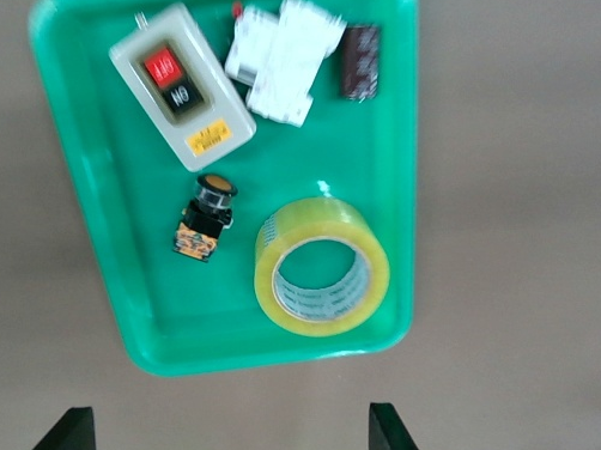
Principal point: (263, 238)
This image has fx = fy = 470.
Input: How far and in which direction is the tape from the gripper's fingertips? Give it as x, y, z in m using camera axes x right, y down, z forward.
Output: (0.071, 0.000, 0.240)
